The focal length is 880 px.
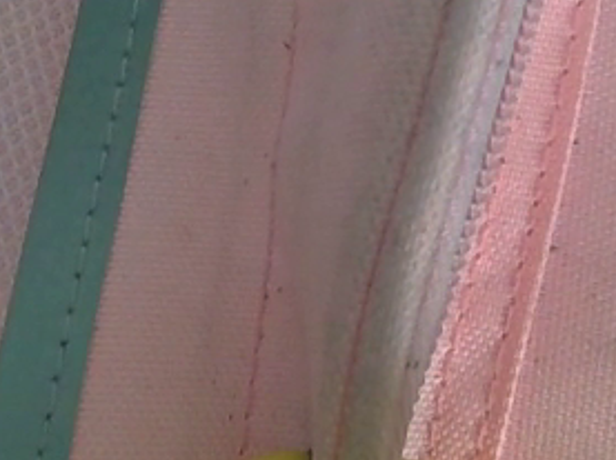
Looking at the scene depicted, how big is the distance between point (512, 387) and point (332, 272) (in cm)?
2.9

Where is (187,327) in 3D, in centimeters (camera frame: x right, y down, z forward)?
(-1.5, 1.2, 11.2)

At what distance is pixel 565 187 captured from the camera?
0.106 m

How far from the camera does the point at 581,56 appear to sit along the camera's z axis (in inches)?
4.16

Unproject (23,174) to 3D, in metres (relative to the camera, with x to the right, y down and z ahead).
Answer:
(-0.039, -0.008, 0.122)

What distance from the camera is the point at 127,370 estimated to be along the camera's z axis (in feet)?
0.372

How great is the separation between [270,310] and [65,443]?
0.104 feet

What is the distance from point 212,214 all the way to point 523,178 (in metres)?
0.039

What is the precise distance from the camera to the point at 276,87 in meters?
0.109

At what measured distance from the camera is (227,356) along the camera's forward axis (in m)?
0.110

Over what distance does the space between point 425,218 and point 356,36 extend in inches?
0.91

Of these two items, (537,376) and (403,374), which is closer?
(403,374)

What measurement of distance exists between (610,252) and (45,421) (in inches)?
2.90

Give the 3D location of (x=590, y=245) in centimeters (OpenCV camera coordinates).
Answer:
(3.5, 0.2, 10.6)

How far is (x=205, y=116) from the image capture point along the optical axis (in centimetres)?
11.3

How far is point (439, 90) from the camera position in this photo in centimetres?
8.1

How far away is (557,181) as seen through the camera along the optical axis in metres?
0.105

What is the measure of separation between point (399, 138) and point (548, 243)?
32 millimetres

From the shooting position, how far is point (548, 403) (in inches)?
4.04

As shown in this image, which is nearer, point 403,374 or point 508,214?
point 403,374
